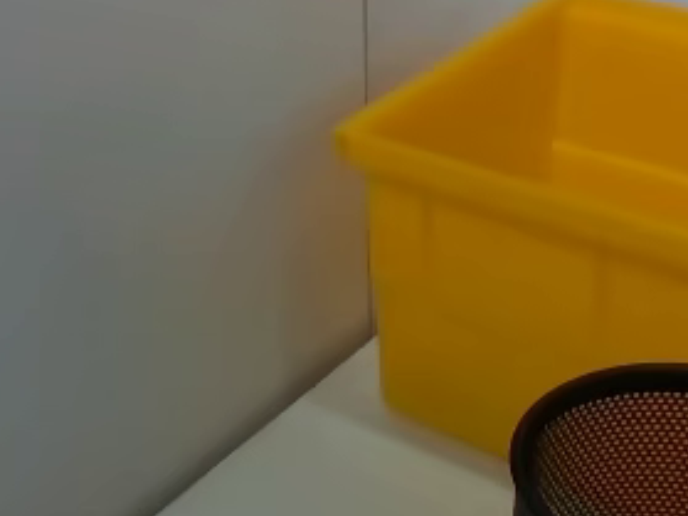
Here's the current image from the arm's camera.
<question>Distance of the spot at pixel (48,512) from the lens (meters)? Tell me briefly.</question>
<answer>About 0.465 m.</answer>
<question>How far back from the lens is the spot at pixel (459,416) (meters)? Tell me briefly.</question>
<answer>Around 0.527 m.</answer>
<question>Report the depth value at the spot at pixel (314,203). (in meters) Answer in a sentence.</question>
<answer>It's roughly 0.539 m from the lens.</answer>
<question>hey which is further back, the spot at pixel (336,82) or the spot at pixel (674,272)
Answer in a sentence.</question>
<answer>That would be the spot at pixel (336,82).</answer>
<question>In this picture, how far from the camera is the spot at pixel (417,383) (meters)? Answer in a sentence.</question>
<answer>It's roughly 0.531 m from the lens.</answer>
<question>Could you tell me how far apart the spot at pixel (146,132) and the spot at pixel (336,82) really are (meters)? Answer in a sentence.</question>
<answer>That's roughly 0.097 m.</answer>
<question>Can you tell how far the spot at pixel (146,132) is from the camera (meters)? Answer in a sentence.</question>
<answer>Its depth is about 0.452 m.</answer>
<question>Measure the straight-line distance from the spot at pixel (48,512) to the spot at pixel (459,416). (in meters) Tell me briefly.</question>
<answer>Roughly 0.149 m in a straight line.</answer>
